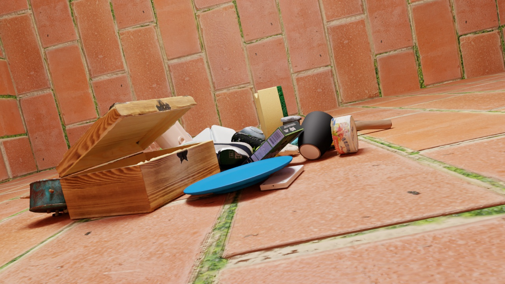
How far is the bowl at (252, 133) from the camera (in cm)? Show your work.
Edge pixels: (239, 131), (265, 139)
Physical size ≈ 9.0 cm
Size in the image = √((265 - 239)² + (139 - 131)²) = 27 px
Focal length ≈ 360 px
Distance from the camera = focal length · physical size / size in the image = 360 · 9.0 / 27 = 120.0 cm
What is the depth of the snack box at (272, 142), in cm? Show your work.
Edge pixels: (248, 163), (297, 121)
Physical size ≈ 15.1 cm
Size in the image = √((297 - 248)² + (163 - 121)²) = 65 px
Distance from the camera = focal length · physical size / size in the image = 360 · 15.1 / 65 = 83.6 cm
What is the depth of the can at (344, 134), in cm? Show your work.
Edge pixels: (342, 116), (347, 153)
Physical size ≈ 8.6 cm
Size in the image = √((347 - 342)² + (153 - 116)²) = 37 px
Distance from the camera = focal length · physical size / size in the image = 360 · 8.6 / 37 = 83.7 cm
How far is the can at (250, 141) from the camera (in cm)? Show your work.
Edge pixels: (232, 136), (259, 145)
Physical size ≈ 8.7 cm
Size in the image = √((259 - 232)² + (145 - 136)²) = 28 px
Distance from the camera = focal length · physical size / size in the image = 360 · 8.7 / 28 = 111.9 cm
